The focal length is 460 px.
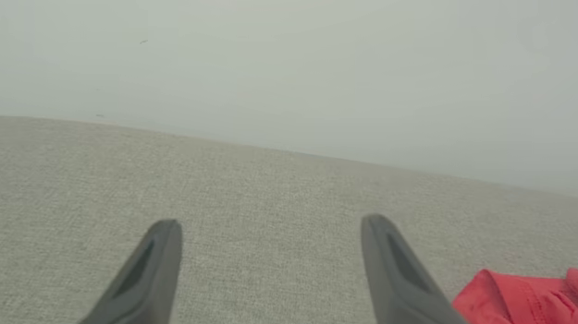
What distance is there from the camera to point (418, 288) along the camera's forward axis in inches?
3.13

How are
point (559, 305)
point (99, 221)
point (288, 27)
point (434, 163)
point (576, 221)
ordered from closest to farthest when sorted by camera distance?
1. point (559, 305)
2. point (99, 221)
3. point (576, 221)
4. point (288, 27)
5. point (434, 163)

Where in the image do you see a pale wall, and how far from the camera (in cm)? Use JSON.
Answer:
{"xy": [351, 18], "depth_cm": 55.3}

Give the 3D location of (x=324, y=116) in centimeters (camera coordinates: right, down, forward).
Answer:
(4.6, -5.9, 61.1)

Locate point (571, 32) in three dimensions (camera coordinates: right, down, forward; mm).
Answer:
(339, -155, 547)

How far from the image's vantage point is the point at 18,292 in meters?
0.244

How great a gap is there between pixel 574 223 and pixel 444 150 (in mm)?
240

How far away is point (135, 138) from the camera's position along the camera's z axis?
0.444 m

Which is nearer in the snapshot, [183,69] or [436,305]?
[436,305]

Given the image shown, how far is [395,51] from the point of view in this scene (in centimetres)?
56.7

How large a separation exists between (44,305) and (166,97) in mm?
409

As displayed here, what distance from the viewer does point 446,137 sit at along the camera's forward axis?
0.615 metres

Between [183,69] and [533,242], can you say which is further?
[183,69]

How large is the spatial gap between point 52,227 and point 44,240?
0.54 inches

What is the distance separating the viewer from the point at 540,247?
35.0 cm

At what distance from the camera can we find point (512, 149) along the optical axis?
61.8cm

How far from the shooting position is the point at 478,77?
0.576 m

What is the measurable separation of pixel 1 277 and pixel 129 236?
75 millimetres
